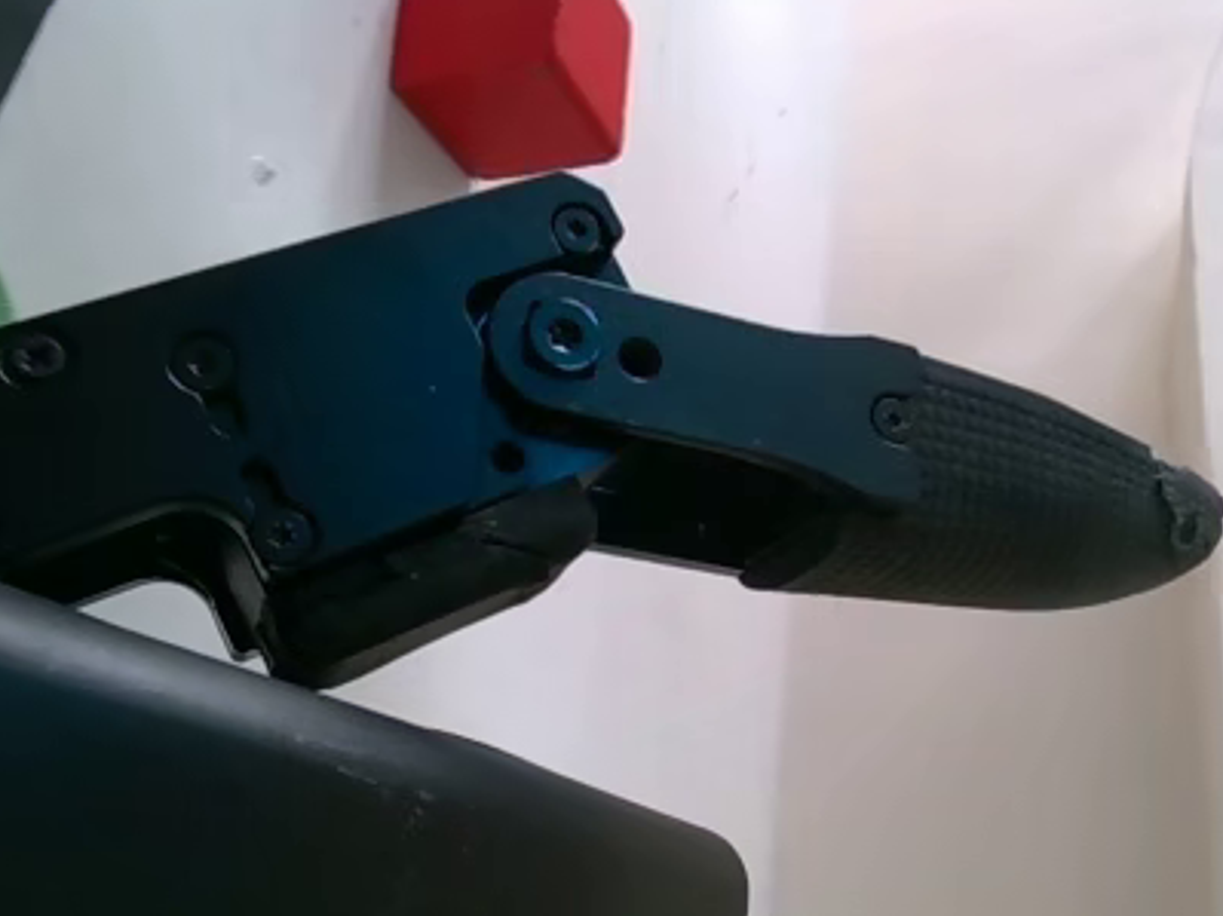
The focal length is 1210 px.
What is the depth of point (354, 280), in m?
0.09
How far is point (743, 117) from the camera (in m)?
0.61
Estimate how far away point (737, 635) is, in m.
0.59
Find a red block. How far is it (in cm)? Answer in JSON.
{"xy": [510, 62], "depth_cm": 29.0}
